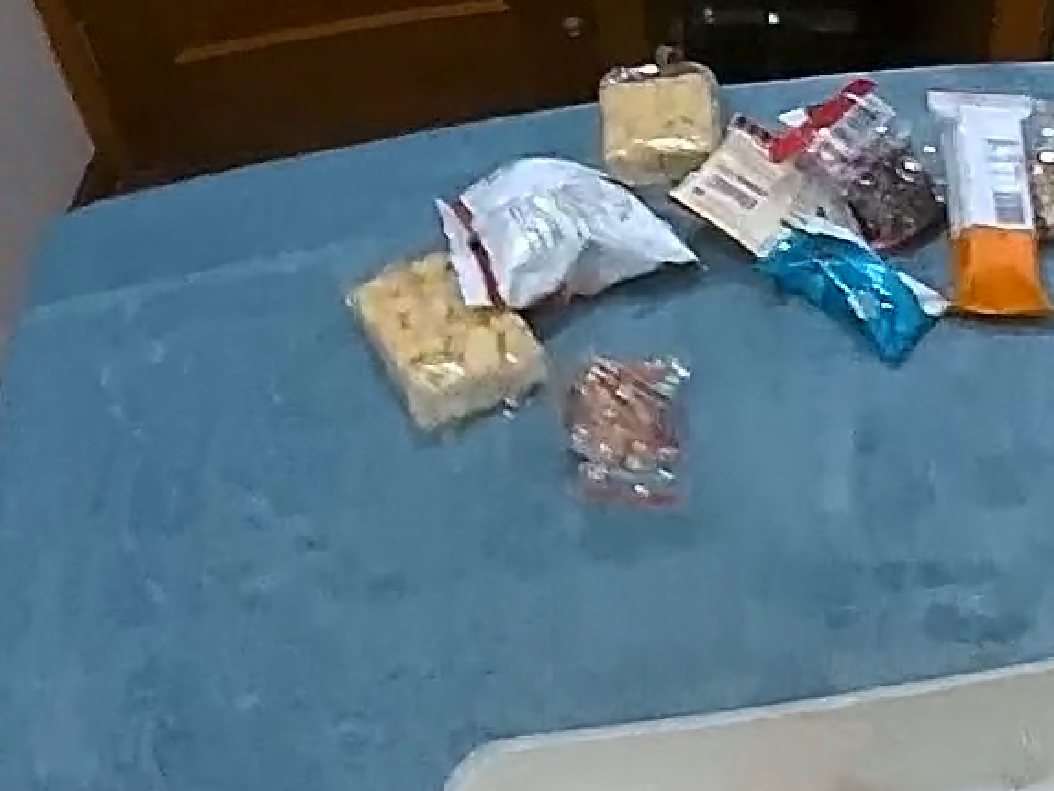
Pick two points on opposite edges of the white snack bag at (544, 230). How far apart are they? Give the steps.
Real span ≈ 9.2 cm
Endpoints: (449, 259), (640, 201)
Span in the image = √((640 − 449)² + (259 − 201)²) = 200 px
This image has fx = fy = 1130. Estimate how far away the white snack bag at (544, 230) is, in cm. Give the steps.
Depth = focal length × real span ÷ span in the image = 1130 × 9.2 ÷ 200 = 52.0 cm
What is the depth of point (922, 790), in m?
0.362
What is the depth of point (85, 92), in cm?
161.5
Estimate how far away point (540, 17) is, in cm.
158.7
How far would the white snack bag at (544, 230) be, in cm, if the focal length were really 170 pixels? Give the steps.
Depth = focal length × real span ÷ span in the image = 170 × 9.2 ÷ 200 = 7.8 cm
